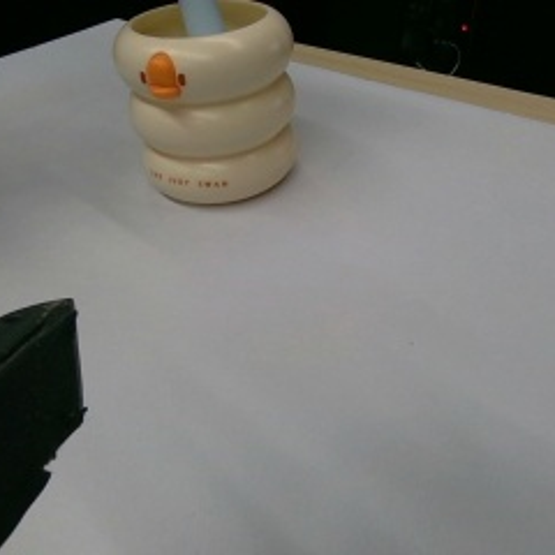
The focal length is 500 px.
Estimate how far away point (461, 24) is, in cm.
158.1
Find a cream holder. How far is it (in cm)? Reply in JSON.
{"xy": [211, 105], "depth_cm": 27.3}
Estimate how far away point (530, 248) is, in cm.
26.2
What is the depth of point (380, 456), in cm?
18.3
